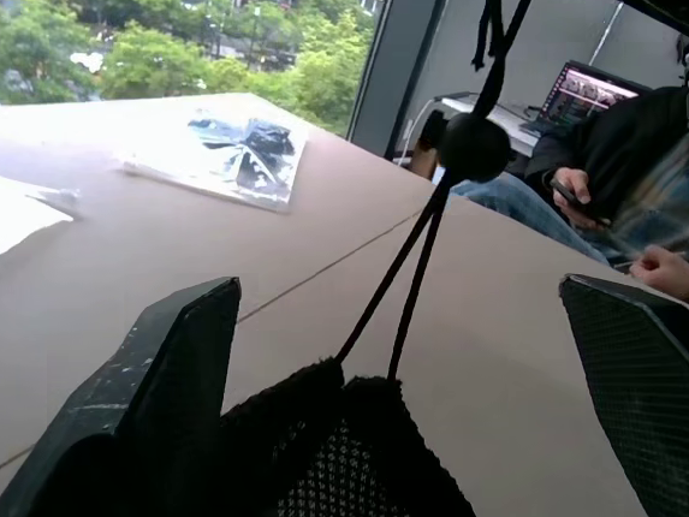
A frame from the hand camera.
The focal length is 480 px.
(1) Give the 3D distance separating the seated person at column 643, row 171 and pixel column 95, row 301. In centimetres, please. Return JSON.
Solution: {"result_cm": 107.5}
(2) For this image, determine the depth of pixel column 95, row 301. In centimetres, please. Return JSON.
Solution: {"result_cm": 30.3}
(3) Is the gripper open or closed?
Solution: The gripper is open, with its two jaws spread wide apart.
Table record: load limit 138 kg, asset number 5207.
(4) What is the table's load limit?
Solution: 138 kg
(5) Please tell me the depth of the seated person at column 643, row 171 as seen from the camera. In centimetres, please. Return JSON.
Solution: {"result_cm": 99.2}
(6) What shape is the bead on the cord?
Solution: The bead is round, like a ball.
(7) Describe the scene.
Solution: A gripper with dark jaws is over a pale table, with a black mesh item and its cords hanging in the middle of the view. A clear plastic bag with dark items lies on the table, and green trees show through a window behind it. On the right, someone in jeans and a dark jacket sits near a laptop.
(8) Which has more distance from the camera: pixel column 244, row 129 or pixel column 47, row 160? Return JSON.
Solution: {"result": "pixel column 244, row 129"}
